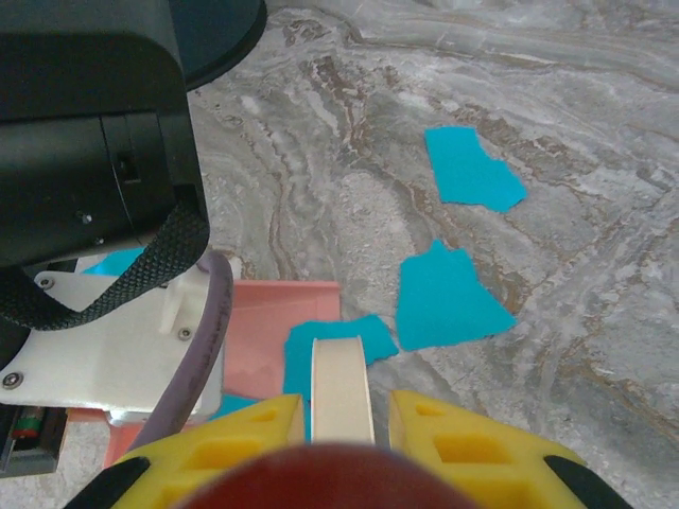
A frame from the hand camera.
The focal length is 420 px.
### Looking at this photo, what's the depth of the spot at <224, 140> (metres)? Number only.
0.380

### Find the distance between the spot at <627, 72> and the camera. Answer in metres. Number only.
0.358

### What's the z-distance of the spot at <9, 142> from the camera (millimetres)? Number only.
76

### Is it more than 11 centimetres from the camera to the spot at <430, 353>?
Yes

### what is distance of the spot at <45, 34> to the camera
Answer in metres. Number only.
0.070

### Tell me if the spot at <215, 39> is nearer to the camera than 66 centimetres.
Yes

